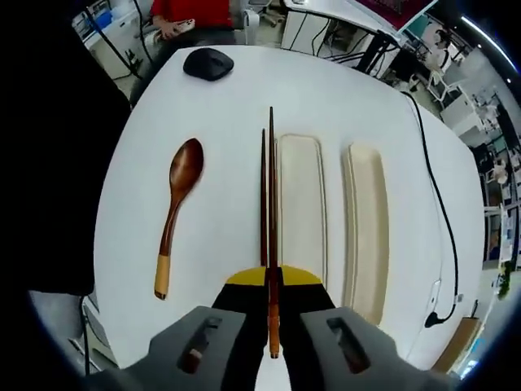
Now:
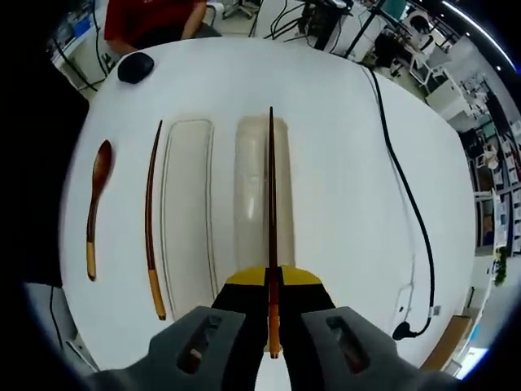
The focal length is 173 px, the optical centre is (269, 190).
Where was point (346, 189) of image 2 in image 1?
[407, 203]
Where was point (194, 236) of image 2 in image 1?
[313, 243]
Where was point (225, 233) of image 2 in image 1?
[339, 238]
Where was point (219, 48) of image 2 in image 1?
[296, 62]
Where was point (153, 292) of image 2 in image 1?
hidden
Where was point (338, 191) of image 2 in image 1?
[403, 204]
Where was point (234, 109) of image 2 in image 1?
[332, 130]
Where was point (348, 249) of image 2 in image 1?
[408, 248]
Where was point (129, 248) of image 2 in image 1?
[233, 261]
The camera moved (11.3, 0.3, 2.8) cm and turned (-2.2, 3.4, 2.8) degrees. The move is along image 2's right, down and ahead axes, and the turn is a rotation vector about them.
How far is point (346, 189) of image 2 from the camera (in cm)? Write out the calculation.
Match in image 1: (407, 203)
Lens distortion: too large to triangulate
Estimated depth ≈ 19.0 cm
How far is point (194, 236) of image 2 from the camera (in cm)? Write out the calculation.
Match in image 1: (313, 243)
Lens distortion: too large to triangulate
Estimated depth ≈ 15.3 cm
